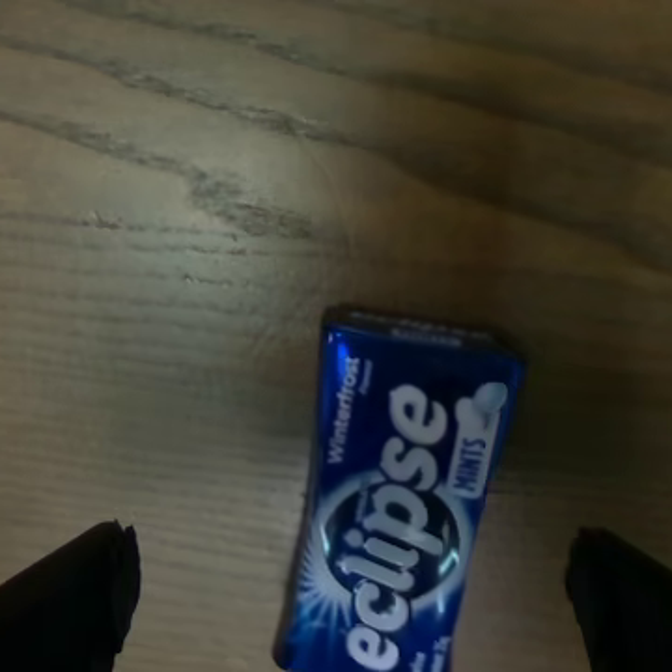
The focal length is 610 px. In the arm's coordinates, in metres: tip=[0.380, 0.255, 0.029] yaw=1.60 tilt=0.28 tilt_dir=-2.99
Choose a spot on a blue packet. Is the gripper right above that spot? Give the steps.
Blue packet: pixel (411, 488)
Spot straight below the gripper: (366, 488)
Gap right in the picture ≈ 0.008 m
Gap up in the picture ≈ 0.001 m
Picture right, in the arm's axes = (cos(yaw), sin(yaw)) = (cos(1.60), sin(1.60)) = (-0.029, 1.000)
Picture up, in the arm's axes = (-sin(yaw), cos(yaw)) = (-1.000, -0.029)
Move = gap right * picture right + gap up * picture up = 0.008 * (-0.029, 1.000) + 0.001 * (-1.000, -0.029) = (-0.001, 0.008) m
Target = tip + move = (0.380, 0.255) + (-0.001, 0.008) = (0.379, 0.263) m
Length of the move = sqrt((-0.001)^2 + 0.008^2) = 0.008 m
Lined up (within 0.02 m)? 0.008 < 0.02, so yes
